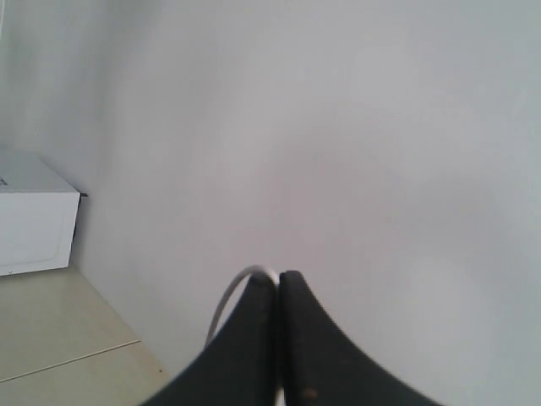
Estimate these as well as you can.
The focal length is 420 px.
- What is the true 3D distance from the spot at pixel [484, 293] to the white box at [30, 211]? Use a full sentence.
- The white box at [30, 211] lies at a distance from the spot at pixel [484, 293] of about 117.3 centimetres.
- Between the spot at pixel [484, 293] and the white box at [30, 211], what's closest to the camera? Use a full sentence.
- Comparing the spot at pixel [484, 293] and the white box at [30, 211], the smaller distance from the camera belongs to the spot at pixel [484, 293].
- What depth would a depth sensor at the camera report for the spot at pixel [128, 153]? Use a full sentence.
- Seen from the camera, the spot at pixel [128, 153] lies at a depth of 113.3 centimetres.
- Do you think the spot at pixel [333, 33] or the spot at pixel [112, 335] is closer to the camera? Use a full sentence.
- Between the spot at pixel [333, 33] and the spot at pixel [112, 335], the one more in the foreground is the spot at pixel [333, 33].
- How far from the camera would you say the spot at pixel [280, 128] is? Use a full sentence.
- The spot at pixel [280, 128] is at a depth of 74.6 centimetres.
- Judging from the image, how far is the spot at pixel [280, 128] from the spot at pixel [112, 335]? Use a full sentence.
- The Euclidean distance from the spot at pixel [280, 128] to the spot at pixel [112, 335] measures 73.8 centimetres.
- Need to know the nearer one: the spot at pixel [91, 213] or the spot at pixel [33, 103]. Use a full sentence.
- Between the spot at pixel [91, 213] and the spot at pixel [33, 103], the one more in the foreground is the spot at pixel [91, 213].
